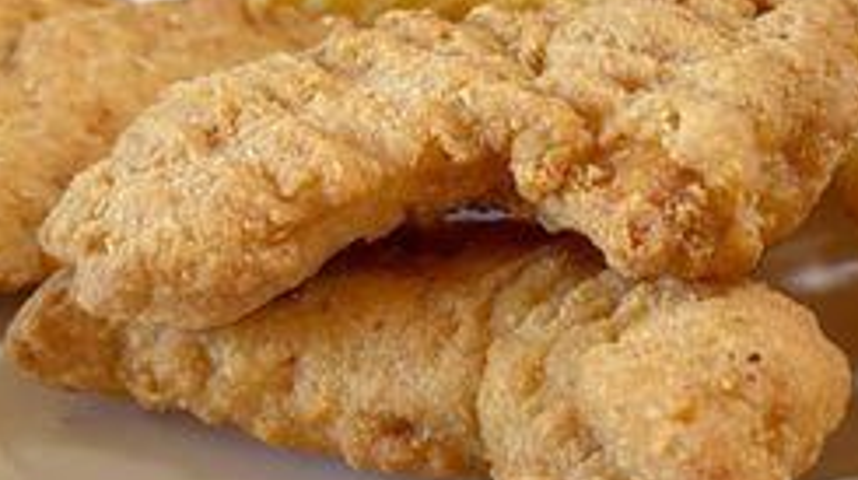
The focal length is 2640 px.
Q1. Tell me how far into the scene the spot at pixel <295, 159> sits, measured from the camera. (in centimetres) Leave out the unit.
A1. 33.1

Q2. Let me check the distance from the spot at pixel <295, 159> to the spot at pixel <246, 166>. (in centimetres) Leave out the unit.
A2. 0.6

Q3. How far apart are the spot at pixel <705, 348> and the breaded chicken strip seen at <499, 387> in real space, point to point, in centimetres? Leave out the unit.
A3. 2.7

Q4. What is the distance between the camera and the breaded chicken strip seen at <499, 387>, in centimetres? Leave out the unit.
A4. 32.5

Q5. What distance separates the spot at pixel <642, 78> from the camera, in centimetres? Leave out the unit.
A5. 34.0

